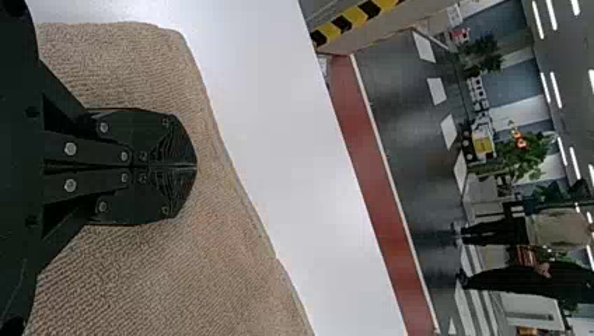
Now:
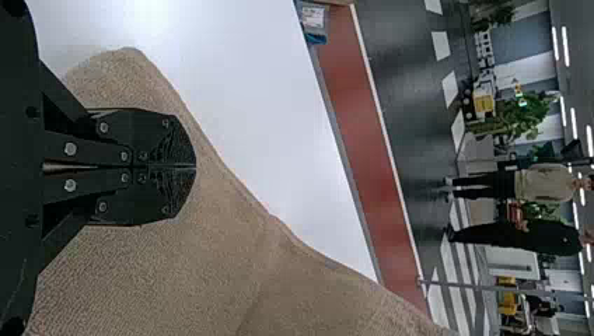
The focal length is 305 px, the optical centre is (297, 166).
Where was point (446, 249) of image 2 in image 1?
[460, 298]
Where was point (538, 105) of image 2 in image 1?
[537, 146]
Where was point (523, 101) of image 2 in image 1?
[522, 142]
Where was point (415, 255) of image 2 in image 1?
[429, 306]
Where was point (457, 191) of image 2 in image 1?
[467, 237]
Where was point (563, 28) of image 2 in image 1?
[552, 73]
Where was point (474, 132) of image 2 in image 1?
[476, 173]
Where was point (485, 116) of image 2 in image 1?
[486, 157]
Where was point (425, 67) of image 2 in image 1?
[423, 111]
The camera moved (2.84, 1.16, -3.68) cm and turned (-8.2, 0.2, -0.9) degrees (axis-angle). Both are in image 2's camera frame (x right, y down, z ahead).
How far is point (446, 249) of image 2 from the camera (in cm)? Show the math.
Match in image 1: (460, 298)
Lens distortion: small
Without the rotation = (460, 298) rotated by (8.2, -0.2, 0.9) degrees = (449, 251)
Shift in x = 449 - 446 = 3 px, too small to triangulate
Estimated depth: about 436.4 cm
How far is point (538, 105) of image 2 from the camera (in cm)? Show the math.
Match in image 1: (537, 146)
Lens distortion: small
Without the rotation = (537, 146) rotated by (8.2, -0.2, 0.9) degrees = (540, 105)
Shift in x = 540 - 538 = 2 px, too small to triangulate
Estimated depth: about 756.7 cm
